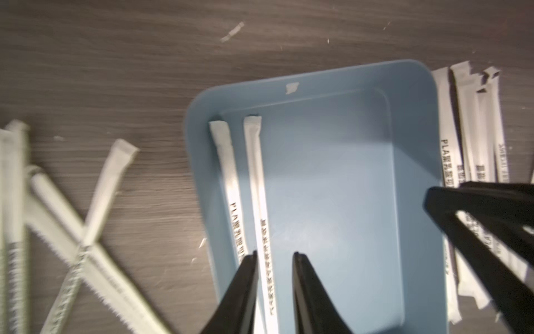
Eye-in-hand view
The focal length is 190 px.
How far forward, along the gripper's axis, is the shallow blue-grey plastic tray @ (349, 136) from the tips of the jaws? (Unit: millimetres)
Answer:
100 mm
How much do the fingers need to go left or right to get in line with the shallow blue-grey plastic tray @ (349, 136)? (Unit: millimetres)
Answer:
72 mm to the right
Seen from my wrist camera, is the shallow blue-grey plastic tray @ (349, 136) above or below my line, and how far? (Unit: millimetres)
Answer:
31 mm up
